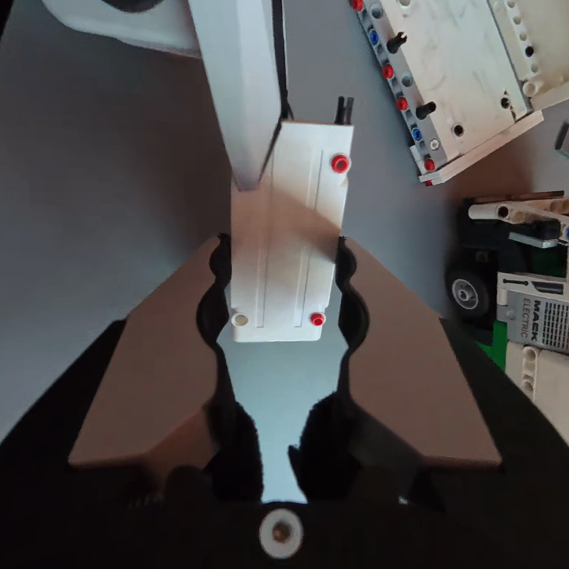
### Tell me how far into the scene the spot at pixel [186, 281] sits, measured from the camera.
About 0.107 m.

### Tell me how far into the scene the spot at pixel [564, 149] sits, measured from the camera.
About 0.221 m.

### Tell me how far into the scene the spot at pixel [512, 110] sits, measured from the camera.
About 0.189 m.

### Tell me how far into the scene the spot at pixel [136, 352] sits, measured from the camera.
About 0.084 m.

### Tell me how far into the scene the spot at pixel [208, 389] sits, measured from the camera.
About 0.075 m.

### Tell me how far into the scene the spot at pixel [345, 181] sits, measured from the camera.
About 0.128 m.

